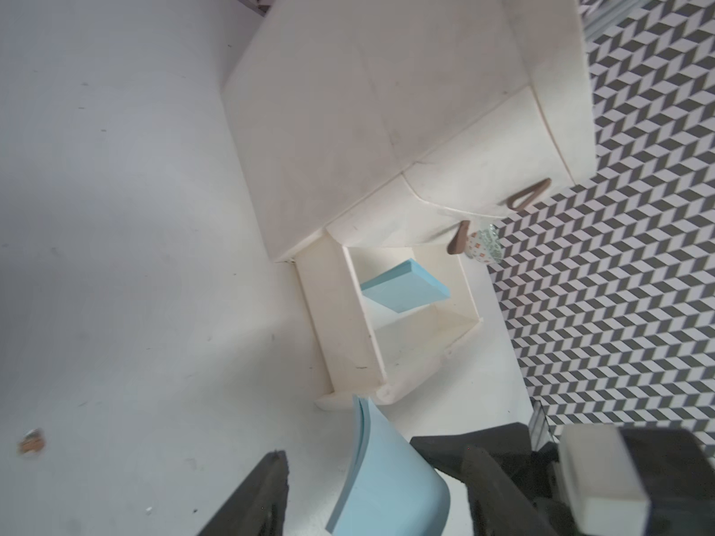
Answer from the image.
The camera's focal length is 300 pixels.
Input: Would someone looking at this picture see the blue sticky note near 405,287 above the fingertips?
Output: Yes.
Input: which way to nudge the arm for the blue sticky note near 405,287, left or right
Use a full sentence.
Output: To reach the blue sticky note near 405,287, the hand has to go right.
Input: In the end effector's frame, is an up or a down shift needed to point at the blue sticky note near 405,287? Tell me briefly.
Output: It's down.
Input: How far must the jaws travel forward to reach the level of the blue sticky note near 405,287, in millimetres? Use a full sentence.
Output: The remaining forward travel before the fingers are even with the blue sticky note near 405,287 is 239 mm.
